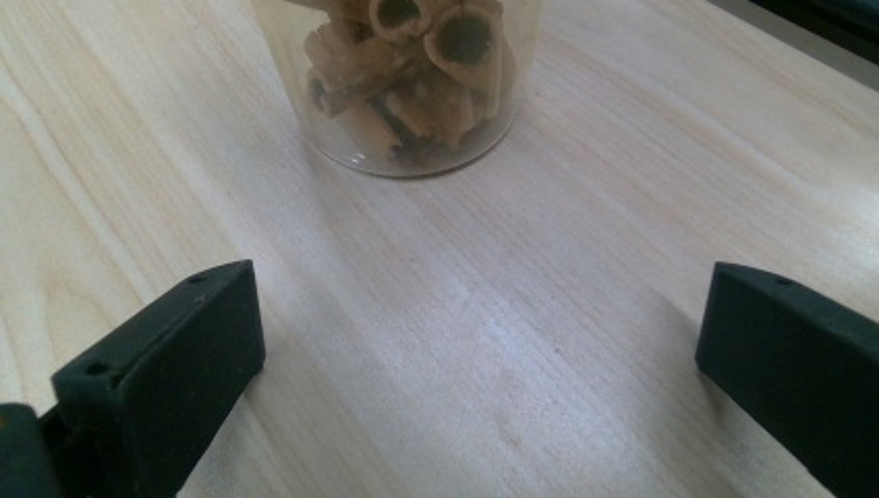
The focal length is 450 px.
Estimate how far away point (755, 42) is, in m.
0.142
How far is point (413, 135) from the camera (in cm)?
10.7
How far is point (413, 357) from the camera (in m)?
0.097
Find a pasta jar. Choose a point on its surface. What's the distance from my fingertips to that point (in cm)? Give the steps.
Where the fingertips would meet: at (474, 274), depth ≈ 11.2 cm
Pasta jar: at (401, 69), depth ≈ 9.4 cm
Forward = object depth − fingertip depth = 9.4 − 11.2 = -1.8 cm
Right of the fingertips ≈ -1.7 cm
Down from the fingertips ≈ -4.4 cm
Straight-line distance = √(forward² + right² + down²) = √((-1.8)² + (-1.7)² + (-4.4)²) = 5.0 cm
